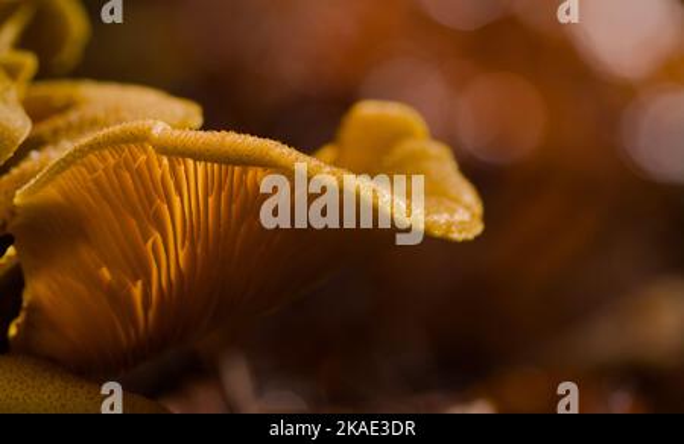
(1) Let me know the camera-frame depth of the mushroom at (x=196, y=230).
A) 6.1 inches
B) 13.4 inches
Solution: A)
